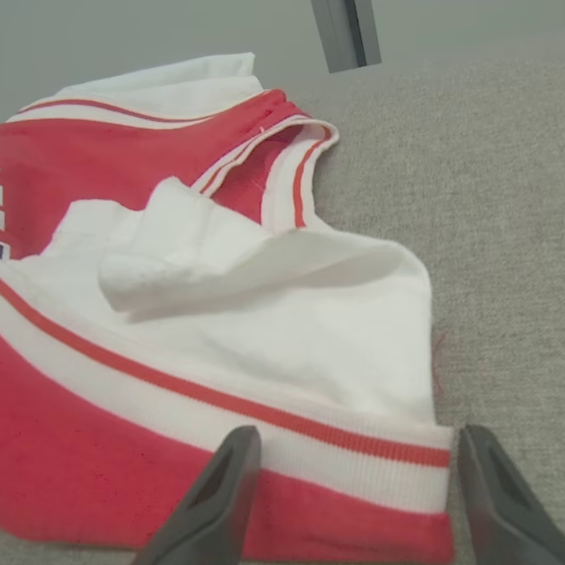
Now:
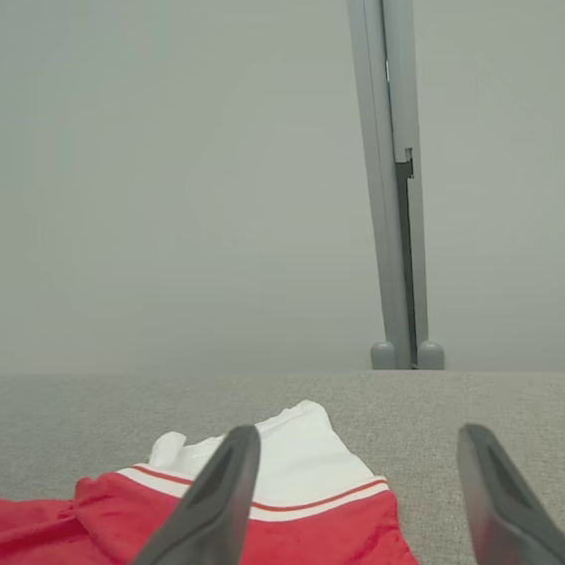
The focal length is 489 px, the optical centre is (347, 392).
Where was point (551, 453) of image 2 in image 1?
[530, 80]
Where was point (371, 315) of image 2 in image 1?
[311, 60]
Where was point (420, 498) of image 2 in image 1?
[360, 148]
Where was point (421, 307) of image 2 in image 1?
[369, 37]
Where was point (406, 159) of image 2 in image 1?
out of view
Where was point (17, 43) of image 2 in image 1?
out of view
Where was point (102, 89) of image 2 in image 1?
out of view
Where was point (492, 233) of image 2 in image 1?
out of view
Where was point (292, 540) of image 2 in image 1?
hidden
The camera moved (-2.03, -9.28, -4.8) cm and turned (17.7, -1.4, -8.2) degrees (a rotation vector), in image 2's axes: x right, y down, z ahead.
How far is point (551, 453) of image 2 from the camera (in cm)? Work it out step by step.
Same point in image 1: (530, 80)
Lens distortion: small
With the camera's turn undone = (530, 80) rotated by (-17.7, 1.4, 8.2) degrees = (548, 285)
Shift in y = 285 - 453 = -168 px
Pixels from centre = 285 - 392 = -107 px
Depth = (focal length * move down - pixels from centre * move ahead) / shift = (489 * (-9.28) - (-107) * (-4.8)) / (-168) = (-4537.92 - 513.6) / (-168) = -5051.52 / (-168) = 30.1 cm
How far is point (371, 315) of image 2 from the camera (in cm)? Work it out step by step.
Same point in image 1: (311, 60)
Lens distortion: small
With the camera's turn undone = (311, 60) rotated by (-17.7, 1.4, 8.2) degrees = (358, 246)
Shift in y = 246 - 315 = -69 px
Pixels from centre = 246 - 392 = -146 px
Depth = (focal length * move down - pixels from centre * move ahead) / shift = (489 * (-9.28) - (-146) * (-4.8)) / (-69) = (-4537.92 - 700.8) / (-69) = -5238.72 / (-69) = 75.9 cm
